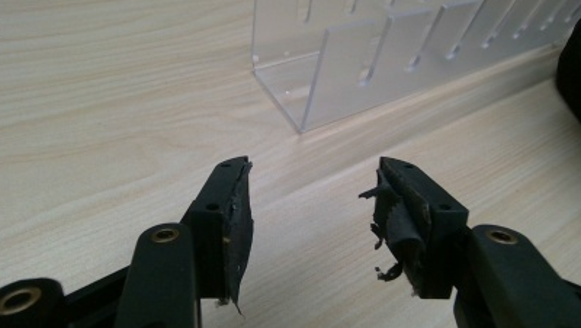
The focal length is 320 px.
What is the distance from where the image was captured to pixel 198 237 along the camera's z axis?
0.074 meters

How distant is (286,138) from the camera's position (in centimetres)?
19.0

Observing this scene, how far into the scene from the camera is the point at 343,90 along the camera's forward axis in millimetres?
181

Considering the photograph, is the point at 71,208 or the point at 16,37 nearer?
the point at 71,208

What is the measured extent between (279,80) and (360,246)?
0.125 m

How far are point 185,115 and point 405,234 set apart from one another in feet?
0.494

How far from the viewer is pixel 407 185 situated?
0.087 metres

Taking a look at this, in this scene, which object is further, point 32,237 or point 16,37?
point 16,37

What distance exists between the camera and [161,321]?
0.156 feet

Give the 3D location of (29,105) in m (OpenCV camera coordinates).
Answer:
(-0.148, -0.033, 0.176)

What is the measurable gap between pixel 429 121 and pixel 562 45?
0.713 feet

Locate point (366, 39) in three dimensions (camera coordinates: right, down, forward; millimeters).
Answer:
(38, -62, 158)

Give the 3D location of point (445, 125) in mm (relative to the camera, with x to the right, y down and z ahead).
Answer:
(107, -27, 218)

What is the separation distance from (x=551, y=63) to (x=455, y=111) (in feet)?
0.492

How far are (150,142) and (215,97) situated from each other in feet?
0.167

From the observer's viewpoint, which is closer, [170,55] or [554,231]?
[554,231]

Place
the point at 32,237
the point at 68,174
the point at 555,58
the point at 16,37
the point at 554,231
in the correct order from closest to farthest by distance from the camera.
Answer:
the point at 32,237 < the point at 68,174 < the point at 554,231 < the point at 16,37 < the point at 555,58

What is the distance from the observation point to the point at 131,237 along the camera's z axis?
141 millimetres

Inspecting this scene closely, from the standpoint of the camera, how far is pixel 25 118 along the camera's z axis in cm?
17.1

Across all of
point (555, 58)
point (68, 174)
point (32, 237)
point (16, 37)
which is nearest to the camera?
point (32, 237)

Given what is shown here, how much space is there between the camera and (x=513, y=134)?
8.83 inches

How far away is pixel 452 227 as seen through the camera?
0.241 ft

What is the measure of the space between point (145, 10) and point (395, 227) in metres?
0.257
